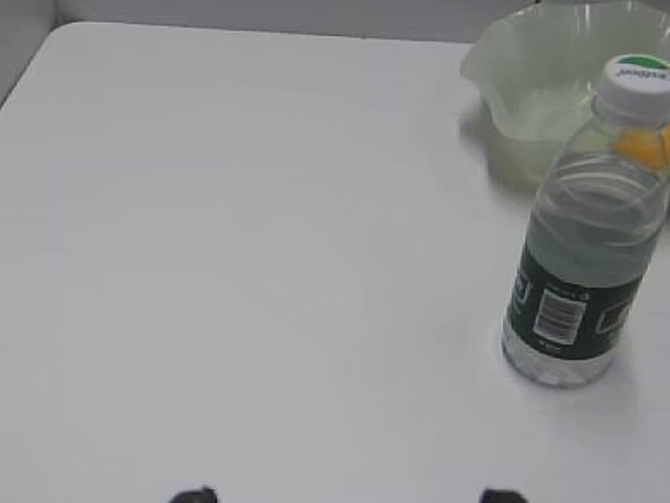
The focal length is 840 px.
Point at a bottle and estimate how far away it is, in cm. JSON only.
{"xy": [598, 211], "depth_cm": 37.5}
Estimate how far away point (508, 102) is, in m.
0.612
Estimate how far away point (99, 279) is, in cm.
50.4
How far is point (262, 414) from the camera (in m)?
0.438
